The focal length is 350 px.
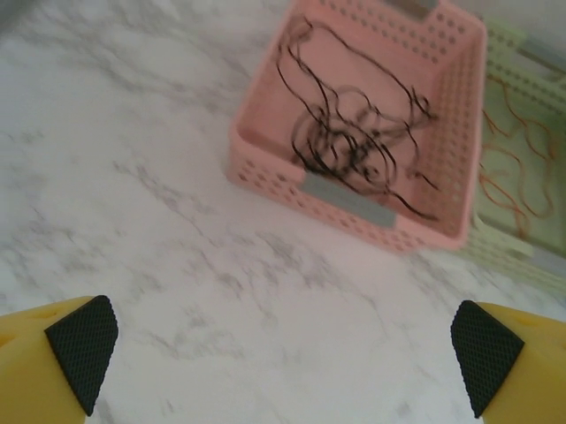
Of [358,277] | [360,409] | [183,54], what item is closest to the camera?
[360,409]

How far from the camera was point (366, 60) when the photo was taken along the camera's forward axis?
43.1cm

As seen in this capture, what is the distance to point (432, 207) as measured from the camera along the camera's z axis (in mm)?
336

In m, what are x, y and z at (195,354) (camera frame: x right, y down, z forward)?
(-0.068, 0.113, 0.270)

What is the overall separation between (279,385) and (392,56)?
0.403 meters

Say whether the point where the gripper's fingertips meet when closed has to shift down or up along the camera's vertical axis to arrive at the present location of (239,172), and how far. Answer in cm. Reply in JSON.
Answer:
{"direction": "up", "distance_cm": 6.3}

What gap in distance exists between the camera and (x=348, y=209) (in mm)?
266

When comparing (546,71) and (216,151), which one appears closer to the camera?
(216,151)

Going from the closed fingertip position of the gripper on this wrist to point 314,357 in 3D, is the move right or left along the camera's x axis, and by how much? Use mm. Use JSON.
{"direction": "right", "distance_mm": 27}

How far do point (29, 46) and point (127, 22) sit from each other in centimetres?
9.4

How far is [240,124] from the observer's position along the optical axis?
0.267 meters

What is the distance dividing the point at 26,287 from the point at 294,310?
0.209 meters

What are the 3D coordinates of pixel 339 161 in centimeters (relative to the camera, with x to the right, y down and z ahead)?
(6.1, -5.3, 36.7)

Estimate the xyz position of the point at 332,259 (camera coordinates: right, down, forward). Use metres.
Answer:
(0.050, 0.046, 0.332)

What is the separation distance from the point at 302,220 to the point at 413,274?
0.129 metres

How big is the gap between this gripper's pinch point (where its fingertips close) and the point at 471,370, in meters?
0.050

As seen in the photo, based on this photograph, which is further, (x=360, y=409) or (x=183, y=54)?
(x=183, y=54)

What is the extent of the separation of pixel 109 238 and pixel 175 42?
220 mm

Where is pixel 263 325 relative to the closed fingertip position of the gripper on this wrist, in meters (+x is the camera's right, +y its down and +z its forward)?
(-0.016, 0.067, 0.198)

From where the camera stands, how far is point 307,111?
378 mm

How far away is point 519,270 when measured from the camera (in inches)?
13.97

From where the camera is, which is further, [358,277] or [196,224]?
[358,277]

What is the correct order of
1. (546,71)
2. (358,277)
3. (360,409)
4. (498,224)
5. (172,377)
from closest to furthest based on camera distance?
1. (172,377)
2. (360,409)
3. (358,277)
4. (498,224)
5. (546,71)

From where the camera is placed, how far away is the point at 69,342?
0.078 meters

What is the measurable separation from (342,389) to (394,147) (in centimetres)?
26.0

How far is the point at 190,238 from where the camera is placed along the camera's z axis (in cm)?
29.9

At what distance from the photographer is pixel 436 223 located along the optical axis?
31.9 centimetres
